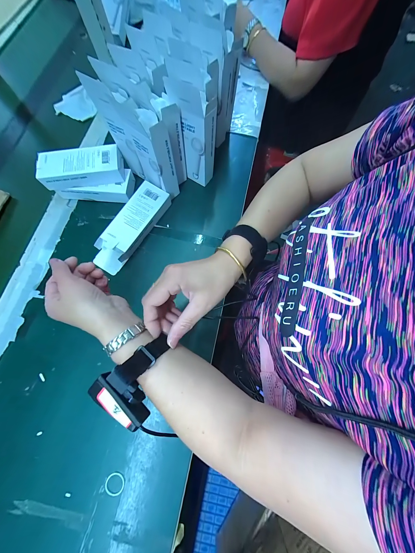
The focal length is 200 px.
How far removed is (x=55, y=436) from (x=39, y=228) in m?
0.423

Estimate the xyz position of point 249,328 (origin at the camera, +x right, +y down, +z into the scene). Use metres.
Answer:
(0.078, 0.098, 0.376)

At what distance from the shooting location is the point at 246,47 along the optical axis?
0.565m

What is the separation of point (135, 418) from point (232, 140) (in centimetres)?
62.5

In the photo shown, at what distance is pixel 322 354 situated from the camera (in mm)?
159

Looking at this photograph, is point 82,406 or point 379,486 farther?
point 82,406

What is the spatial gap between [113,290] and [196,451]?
328mm

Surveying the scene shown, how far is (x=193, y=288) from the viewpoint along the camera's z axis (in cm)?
24.5

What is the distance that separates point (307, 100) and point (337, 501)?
1.044m

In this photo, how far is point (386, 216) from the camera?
6.37 inches

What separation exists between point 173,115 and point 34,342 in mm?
488

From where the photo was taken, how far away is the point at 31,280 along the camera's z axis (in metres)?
0.425

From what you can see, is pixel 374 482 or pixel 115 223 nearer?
pixel 374 482

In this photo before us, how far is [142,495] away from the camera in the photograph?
329 mm

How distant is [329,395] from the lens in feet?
0.517

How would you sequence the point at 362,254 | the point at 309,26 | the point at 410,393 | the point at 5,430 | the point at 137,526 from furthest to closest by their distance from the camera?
1. the point at 309,26
2. the point at 5,430
3. the point at 137,526
4. the point at 362,254
5. the point at 410,393

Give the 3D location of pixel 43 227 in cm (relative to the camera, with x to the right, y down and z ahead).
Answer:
(-37.6, -11.3, 46.4)

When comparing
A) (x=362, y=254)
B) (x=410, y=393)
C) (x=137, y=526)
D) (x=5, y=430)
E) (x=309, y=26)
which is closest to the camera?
(x=410, y=393)

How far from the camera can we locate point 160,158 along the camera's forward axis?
369 millimetres

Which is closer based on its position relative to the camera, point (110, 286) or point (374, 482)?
point (374, 482)

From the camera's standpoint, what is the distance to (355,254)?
0.167 m

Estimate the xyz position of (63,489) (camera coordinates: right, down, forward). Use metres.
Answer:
(-0.235, 0.348, 0.330)

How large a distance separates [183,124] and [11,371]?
55.8 cm
